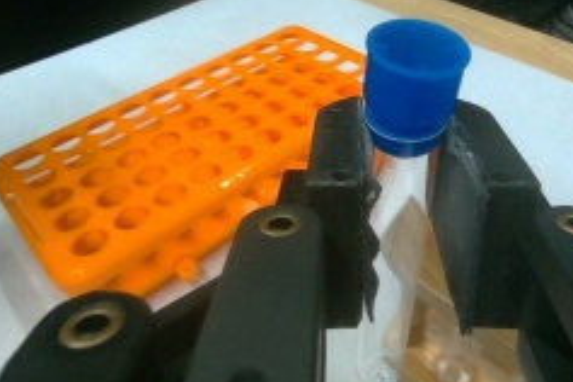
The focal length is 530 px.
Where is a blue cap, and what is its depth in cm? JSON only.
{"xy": [417, 51], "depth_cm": 7.2}
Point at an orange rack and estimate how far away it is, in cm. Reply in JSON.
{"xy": [129, 192], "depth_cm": 28.6}
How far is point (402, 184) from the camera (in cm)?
8.2
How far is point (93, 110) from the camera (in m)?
0.43
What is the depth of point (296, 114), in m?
0.34
